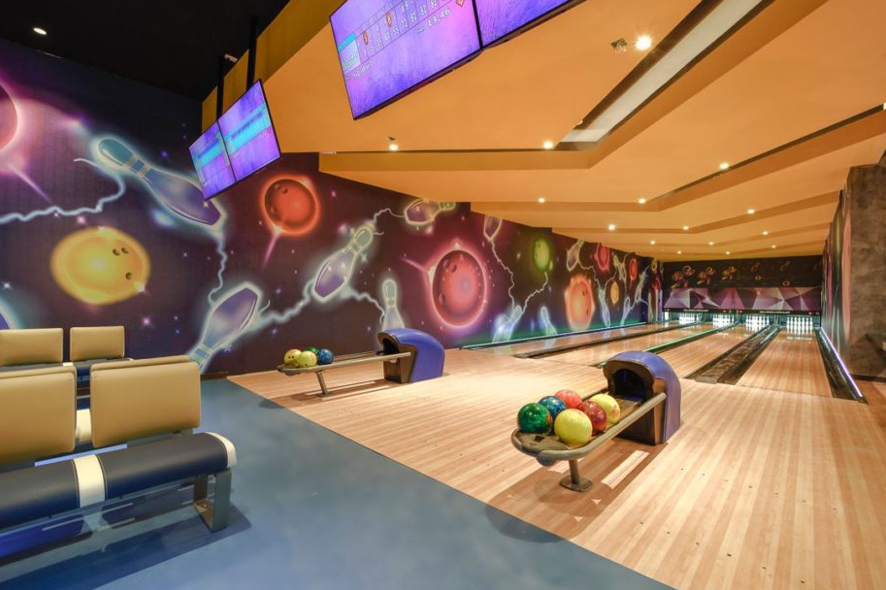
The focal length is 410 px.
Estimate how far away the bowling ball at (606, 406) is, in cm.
226.2
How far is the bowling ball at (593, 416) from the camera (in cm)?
213.3
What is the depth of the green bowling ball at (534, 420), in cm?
205.7
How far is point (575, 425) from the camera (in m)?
1.956
